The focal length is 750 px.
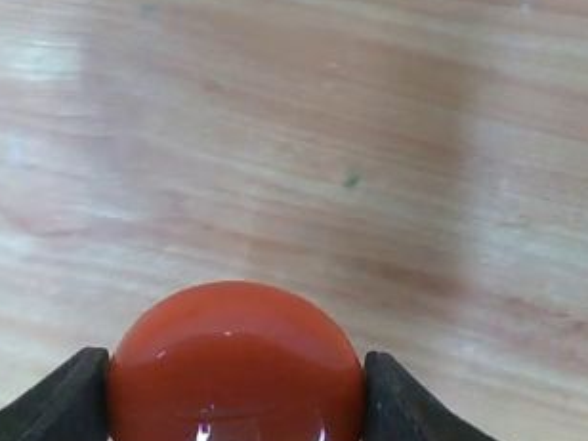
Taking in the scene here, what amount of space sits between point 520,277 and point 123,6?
12.2 centimetres

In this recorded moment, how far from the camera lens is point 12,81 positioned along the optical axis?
0.638 feet

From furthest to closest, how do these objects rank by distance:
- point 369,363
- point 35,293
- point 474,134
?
point 35,293 → point 474,134 → point 369,363

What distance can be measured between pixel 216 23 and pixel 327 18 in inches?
1.07

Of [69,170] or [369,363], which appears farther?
[69,170]

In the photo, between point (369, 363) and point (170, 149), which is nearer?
point (369, 363)

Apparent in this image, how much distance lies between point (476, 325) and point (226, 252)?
7.0cm

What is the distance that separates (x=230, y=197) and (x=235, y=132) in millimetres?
17

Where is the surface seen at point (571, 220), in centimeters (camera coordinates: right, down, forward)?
(7.0, 0.0, 19.0)

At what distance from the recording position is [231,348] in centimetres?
12.5

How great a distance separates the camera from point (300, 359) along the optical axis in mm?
127

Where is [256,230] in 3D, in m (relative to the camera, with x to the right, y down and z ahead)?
(-0.010, 0.003, 0.198)

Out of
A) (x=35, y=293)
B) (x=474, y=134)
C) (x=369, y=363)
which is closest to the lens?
(x=369, y=363)

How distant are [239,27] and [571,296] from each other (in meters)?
0.109

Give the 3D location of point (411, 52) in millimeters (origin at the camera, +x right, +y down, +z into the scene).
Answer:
(28, -40, 184)

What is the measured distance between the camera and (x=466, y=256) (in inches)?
7.66

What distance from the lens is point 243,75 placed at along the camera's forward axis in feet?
0.619

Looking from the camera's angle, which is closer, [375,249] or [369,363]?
[369,363]

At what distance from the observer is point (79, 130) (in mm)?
196

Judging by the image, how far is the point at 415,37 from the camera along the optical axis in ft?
0.600

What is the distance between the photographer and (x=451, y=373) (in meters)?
0.203

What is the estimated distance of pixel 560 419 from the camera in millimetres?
203
